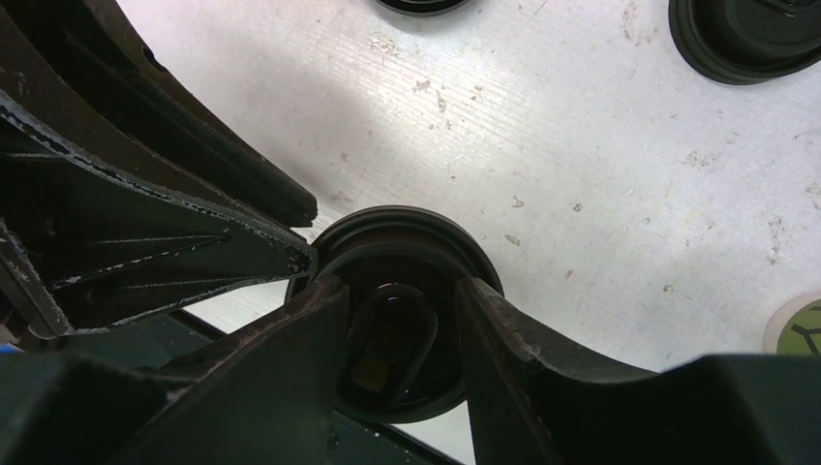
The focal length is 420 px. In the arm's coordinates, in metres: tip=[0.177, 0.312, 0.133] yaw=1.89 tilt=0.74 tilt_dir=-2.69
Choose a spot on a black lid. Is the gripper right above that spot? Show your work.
Black lid: at (397, 251)
Where the gripper would land: (398, 283)
Offset right in the picture: about 0.000 m
Offset up in the picture: about 0.012 m
Picture right, in the arm's axes = (cos(yaw), sin(yaw)) = (cos(1.89), sin(1.89)) = (-0.314, 0.949)
Picture up, in the arm's axes = (-sin(yaw), cos(yaw)) = (-0.949, -0.314)
Move = offset right * picture right + offset up * picture up = 0.000 * (-0.314, 0.949) + 0.012 * (-0.949, -0.314) = (-0.011, -0.004) m
New position = tip + move = (0.177, 0.312) + (-0.011, -0.004) = (0.166, 0.308) m
Distance to move = sqrt((-0.011)^2 + (-0.004)^2) = 0.012 m
Lined up (within 0.02 m)? 0.012 < 0.02, so yes
